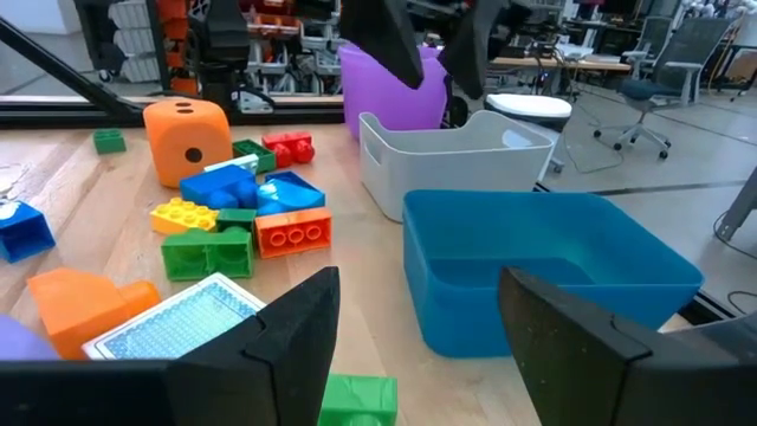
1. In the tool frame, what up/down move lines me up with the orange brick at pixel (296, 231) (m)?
0.074 m down
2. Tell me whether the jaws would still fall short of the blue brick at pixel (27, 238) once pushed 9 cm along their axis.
yes
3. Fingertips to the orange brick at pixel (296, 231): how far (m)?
around 0.238 m
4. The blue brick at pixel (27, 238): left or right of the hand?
left
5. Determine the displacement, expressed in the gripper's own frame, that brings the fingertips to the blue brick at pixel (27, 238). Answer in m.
0.297 m left, 0.070 m down and 0.184 m forward
